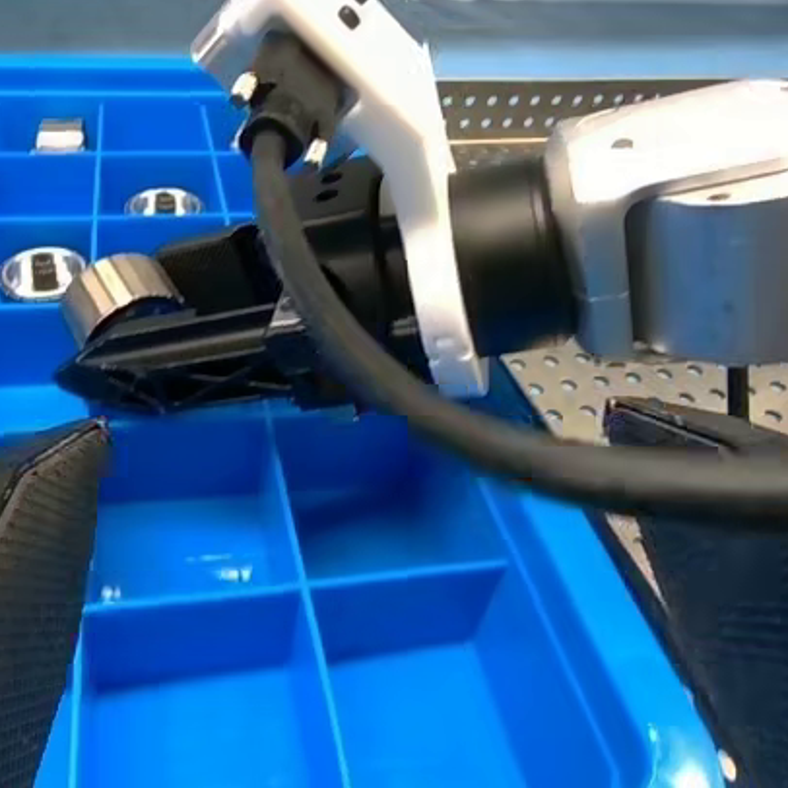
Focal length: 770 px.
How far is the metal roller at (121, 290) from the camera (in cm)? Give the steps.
Physical span ≈ 3.1 cm
Edge pixels: (65, 313), (164, 273)
Span in pixels = √((164 - 65)² + (313 - 273)²) = 107 px
Depth = focal length × physical span / span in pixels = 770 × 3.1 / 107 = 22.3 cm
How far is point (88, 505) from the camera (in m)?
0.10
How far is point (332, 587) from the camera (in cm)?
18.6
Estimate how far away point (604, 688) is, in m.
0.16
